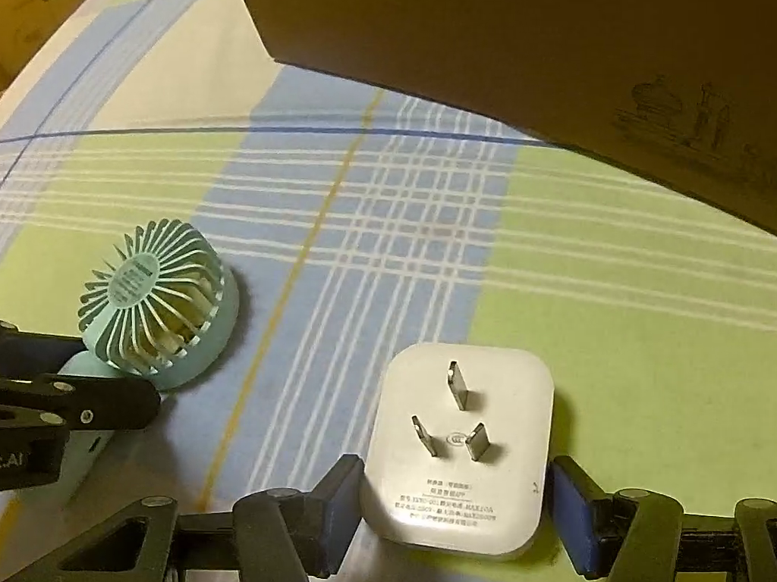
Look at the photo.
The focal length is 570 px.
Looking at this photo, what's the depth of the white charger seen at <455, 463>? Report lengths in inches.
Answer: About 5.1 inches
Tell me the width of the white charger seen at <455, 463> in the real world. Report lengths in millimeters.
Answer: About 43 millimeters
